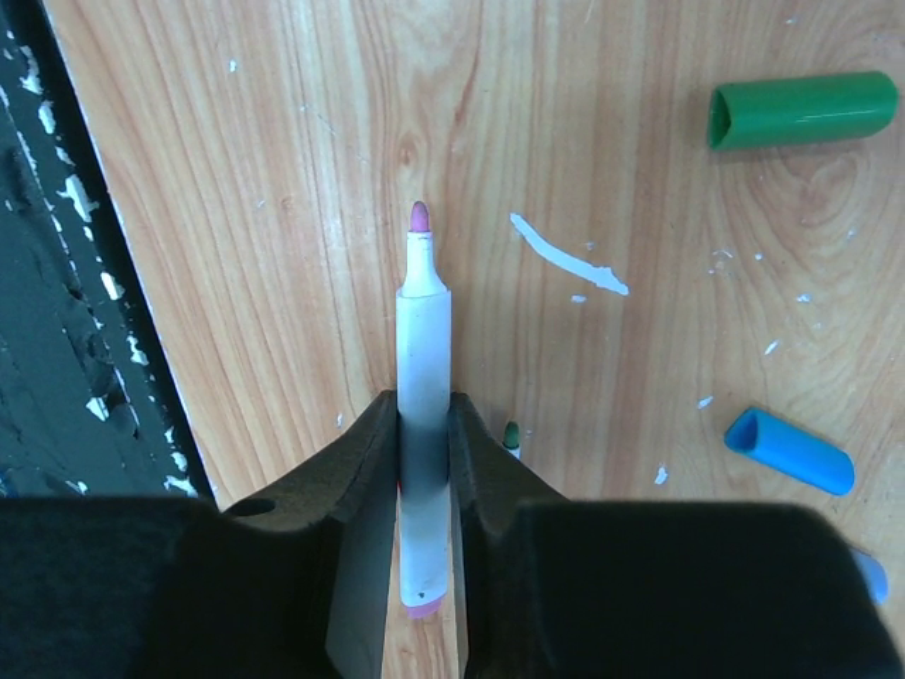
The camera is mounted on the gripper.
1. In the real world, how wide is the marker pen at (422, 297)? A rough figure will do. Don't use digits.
one centimetre
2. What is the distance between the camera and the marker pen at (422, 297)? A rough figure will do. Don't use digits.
twelve centimetres
